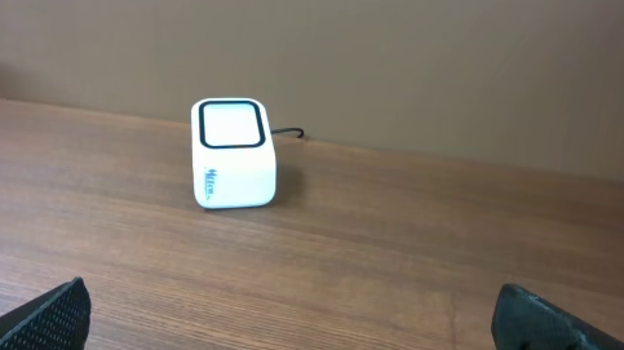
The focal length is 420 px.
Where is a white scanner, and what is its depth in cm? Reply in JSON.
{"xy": [234, 153], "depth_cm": 44.8}
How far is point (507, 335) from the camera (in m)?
0.09
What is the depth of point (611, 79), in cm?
52.7
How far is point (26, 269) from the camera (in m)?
0.36
